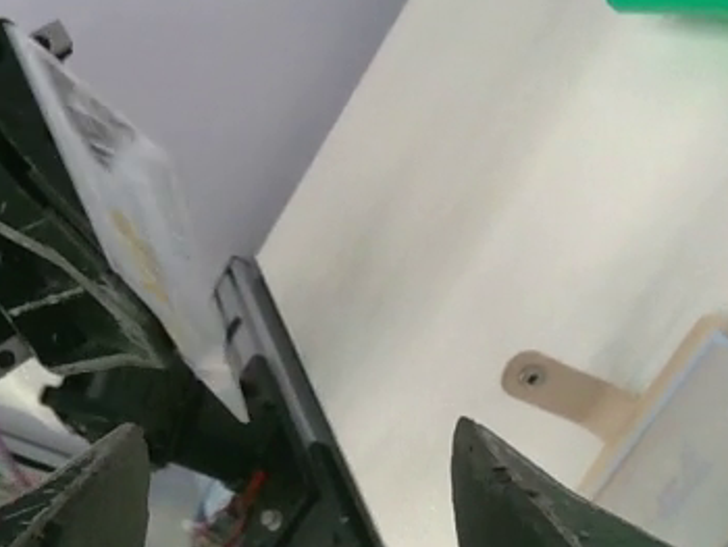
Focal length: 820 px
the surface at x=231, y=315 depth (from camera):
76.7 cm.
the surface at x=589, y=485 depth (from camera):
31.8 cm.
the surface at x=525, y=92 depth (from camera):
50.3 cm.
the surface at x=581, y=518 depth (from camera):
9.8 cm.
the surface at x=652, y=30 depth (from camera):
42.4 cm.
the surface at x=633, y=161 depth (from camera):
39.2 cm.
